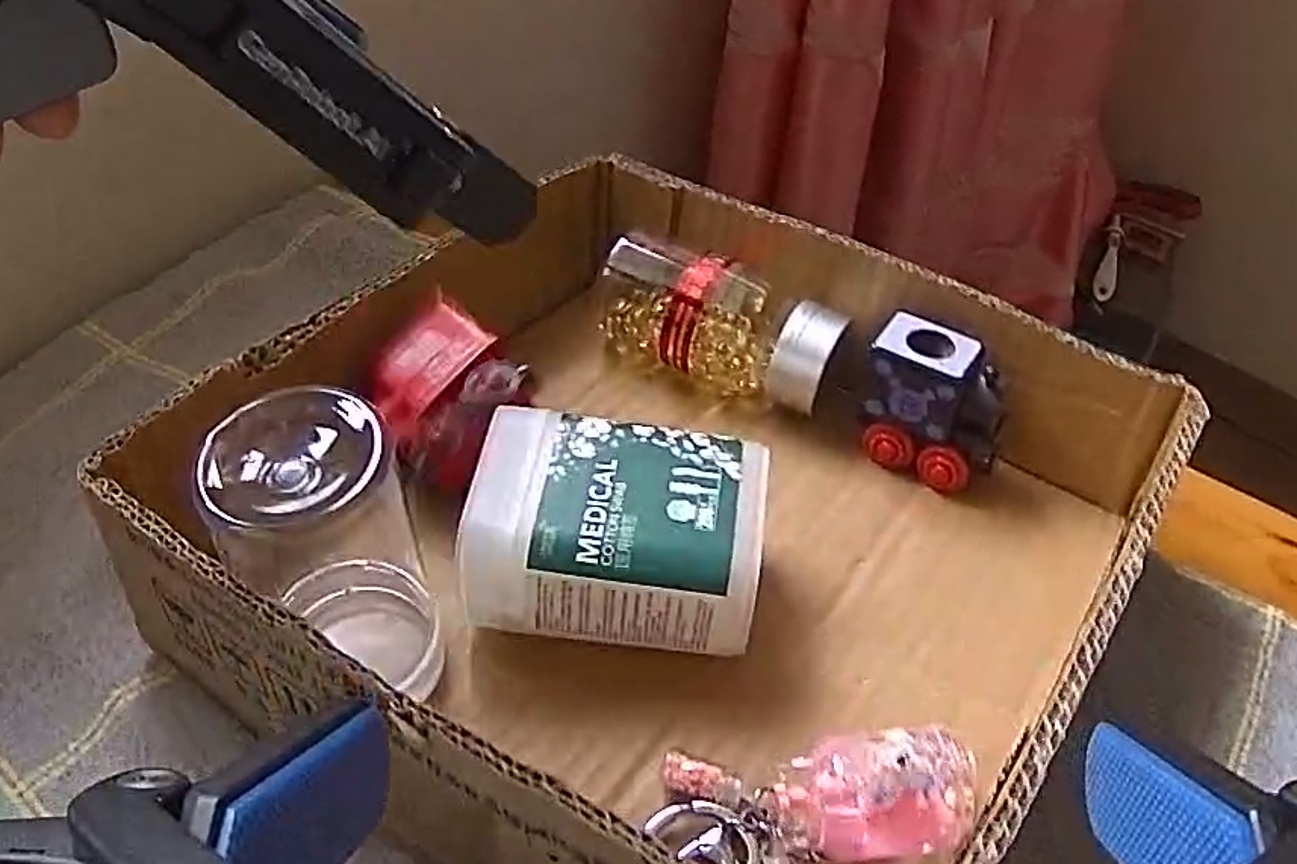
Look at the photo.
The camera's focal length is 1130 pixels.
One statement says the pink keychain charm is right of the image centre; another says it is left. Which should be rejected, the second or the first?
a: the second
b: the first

a

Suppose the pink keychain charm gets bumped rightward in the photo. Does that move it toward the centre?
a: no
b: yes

a

